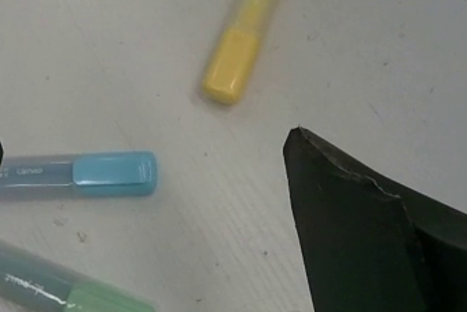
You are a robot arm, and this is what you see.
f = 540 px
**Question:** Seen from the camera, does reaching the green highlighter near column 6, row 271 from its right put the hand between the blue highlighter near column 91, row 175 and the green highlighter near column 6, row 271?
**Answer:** yes

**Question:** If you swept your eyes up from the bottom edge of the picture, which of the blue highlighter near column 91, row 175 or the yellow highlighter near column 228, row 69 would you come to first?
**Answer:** the blue highlighter

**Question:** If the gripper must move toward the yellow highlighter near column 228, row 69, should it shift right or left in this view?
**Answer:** right

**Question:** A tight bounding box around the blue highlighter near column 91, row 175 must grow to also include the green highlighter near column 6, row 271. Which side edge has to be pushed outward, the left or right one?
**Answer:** left

